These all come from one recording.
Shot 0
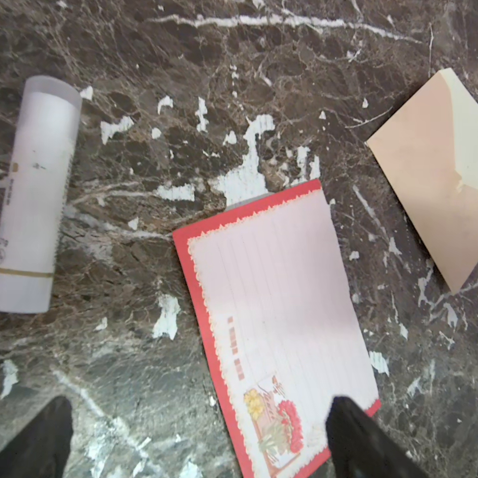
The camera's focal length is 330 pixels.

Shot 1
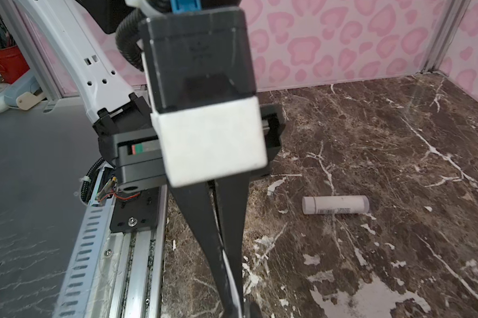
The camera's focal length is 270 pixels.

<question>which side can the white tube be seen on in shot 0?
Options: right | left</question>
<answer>left</answer>
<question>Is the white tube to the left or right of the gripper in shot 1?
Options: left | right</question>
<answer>right</answer>
